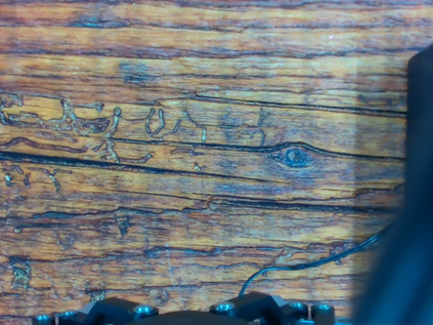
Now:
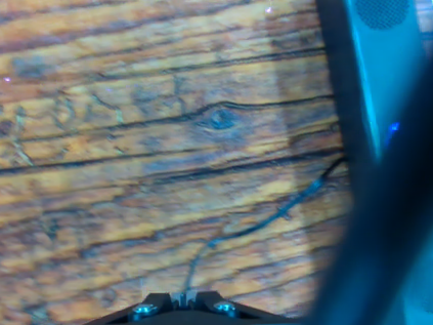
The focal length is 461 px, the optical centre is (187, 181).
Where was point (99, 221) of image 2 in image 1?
[166, 227]
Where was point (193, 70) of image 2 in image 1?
[280, 107]
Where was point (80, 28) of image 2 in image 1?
[186, 47]
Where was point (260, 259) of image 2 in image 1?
[305, 295]
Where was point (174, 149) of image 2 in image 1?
[247, 176]
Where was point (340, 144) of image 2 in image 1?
[401, 204]
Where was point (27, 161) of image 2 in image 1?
[114, 158]
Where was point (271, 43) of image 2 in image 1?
[357, 97]
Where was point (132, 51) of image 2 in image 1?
[228, 78]
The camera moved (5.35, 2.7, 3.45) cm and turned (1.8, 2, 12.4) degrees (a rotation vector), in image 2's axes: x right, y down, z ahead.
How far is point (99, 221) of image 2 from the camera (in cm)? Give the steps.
Match in image 1: (166, 227)
Lens distortion: small
Without the rotation = (166, 227) rotated by (-1.8, -2, -12.4) degrees = (162, 247)
Parallax in x = 162 - 99 = 63 px
Pixels from centre = 162 - 187 = -25 px
Depth = (focal length * move right - pixels from centre * move ahead) / parallax = (461 * 5.35 - (-25) * 3.45) / 63 = (2466.35 - (-86.25)) / 63 = 2552.6 / 63 = 40.5 cm
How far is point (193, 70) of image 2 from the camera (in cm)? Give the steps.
Match in image 1: (280, 107)
Lens distortion: small
Without the rotation = (280, 107) rotated by (-1.8, -2, -12.4) degrees = (247, 106)
Parallax in x = 247 - 193 = 54 px
Pixels from centre = 247 - 187 = 60 px
Depth = (focal length * move right - pixels from centre * move ahead) / parallax = (461 * 5.35 - 60 * 3.45) / 54 = (2466.35 - 207) / 54 = 2259.35 / 54 = 41.8 cm
